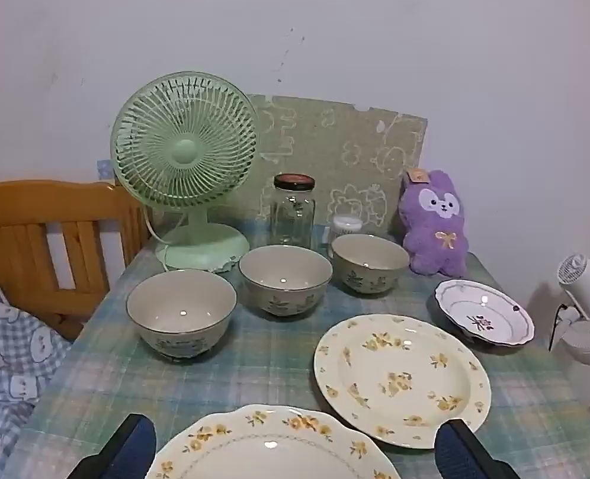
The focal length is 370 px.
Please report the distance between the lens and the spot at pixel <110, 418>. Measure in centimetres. 30 cm
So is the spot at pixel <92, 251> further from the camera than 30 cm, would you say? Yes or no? yes
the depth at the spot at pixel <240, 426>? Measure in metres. 0.29 m
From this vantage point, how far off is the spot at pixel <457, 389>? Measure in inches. 14 in
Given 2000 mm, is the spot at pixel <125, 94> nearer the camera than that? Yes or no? yes
